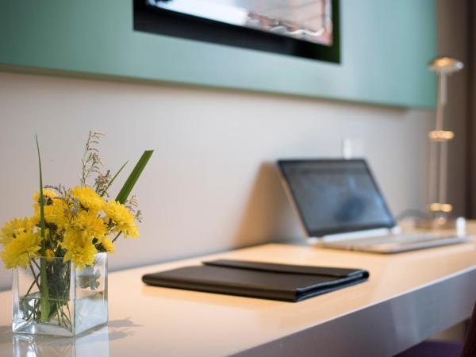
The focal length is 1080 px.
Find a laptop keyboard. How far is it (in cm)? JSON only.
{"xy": [394, 239], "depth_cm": 192.3}
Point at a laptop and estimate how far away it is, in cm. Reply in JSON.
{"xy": [349, 209], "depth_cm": 204.7}
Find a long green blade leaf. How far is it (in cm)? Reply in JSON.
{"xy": [43, 262], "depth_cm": 128.2}
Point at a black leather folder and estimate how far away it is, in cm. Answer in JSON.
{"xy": [258, 278], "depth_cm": 151.4}
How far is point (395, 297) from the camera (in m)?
1.447
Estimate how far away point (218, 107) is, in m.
1.860
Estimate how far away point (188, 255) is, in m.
1.803
